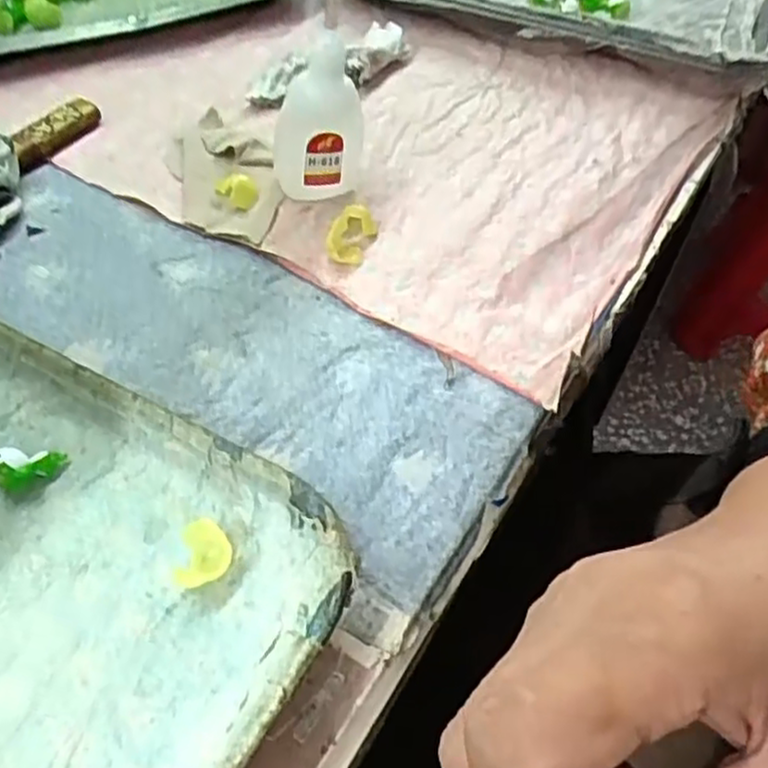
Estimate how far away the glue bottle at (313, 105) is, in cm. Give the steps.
Edges: (321, 35), (320, 200)
Real size ≈ 8.1 cm
Apparent size = √((321 - 320)² + (200 - 35)²) = 165 px
Focal length ≈ 740 px
Distance from the camera = focal length × real size / apparent size = 740 × 8.1 / 165 = 36.3 cm
